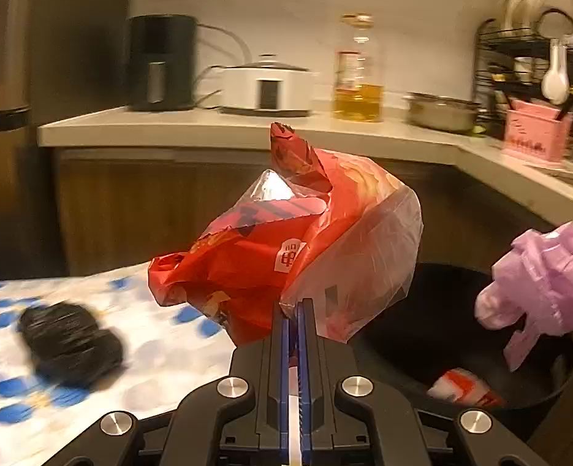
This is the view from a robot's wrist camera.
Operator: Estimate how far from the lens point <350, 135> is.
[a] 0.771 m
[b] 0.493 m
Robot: [a]
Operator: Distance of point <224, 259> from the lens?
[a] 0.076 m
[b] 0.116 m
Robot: [b]
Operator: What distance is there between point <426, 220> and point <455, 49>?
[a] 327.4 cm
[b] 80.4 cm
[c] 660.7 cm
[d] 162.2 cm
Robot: [b]
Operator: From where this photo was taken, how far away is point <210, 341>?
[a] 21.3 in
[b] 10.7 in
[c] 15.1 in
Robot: [c]
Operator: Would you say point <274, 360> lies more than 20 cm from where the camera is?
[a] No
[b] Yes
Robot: [a]
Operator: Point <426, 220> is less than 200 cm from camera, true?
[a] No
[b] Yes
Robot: [b]
